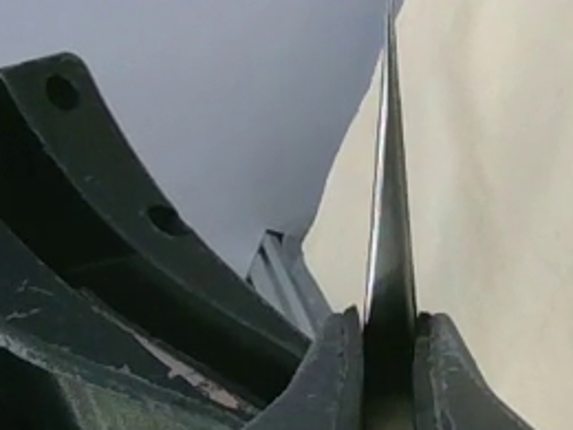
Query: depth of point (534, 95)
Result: Its depth is about 46.5 centimetres.
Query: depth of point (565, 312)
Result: Its depth is about 39.2 centimetres.
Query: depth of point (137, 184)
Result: Its depth is about 19.1 centimetres.
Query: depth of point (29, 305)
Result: Its depth is about 15.8 centimetres.
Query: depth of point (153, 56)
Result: Its depth is about 74.2 centimetres.
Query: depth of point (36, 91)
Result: Its depth is about 19.0 centimetres.
